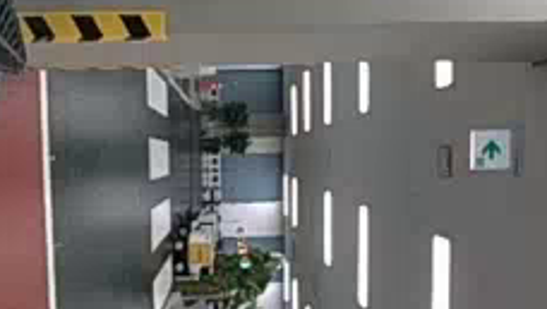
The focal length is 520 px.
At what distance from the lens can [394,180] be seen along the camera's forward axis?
17.848 ft

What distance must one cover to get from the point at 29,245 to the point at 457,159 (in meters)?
2.994

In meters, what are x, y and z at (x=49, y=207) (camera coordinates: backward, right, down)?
(-2.933, -1.320, 0.309)

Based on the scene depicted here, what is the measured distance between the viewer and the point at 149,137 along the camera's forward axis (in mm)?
6731

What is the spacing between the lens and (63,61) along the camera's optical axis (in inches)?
97.78

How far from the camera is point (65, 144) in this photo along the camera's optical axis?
329.6 cm

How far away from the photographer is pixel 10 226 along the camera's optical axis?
238.3 centimetres

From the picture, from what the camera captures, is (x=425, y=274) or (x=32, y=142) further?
(x=425, y=274)

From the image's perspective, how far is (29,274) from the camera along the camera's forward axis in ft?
8.525

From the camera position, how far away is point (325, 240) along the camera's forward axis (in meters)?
9.231

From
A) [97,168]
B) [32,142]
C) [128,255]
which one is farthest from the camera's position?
[128,255]

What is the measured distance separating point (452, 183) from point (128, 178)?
308.2 cm

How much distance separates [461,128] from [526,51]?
50.77 inches

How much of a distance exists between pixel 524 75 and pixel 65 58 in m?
2.480

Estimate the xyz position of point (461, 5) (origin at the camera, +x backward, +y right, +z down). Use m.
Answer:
(-2.095, 0.711, -0.563)

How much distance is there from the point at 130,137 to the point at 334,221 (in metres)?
4.151

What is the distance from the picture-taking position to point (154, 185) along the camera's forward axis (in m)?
6.896

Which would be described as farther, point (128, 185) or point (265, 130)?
point (265, 130)

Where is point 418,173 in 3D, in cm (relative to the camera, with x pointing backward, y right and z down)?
(-476.3, 127.9, 18.1)

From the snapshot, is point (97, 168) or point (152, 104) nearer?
point (97, 168)

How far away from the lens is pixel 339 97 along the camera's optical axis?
8277mm

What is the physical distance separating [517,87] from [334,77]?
547.2cm

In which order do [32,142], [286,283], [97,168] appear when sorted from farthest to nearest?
[286,283] → [97,168] → [32,142]
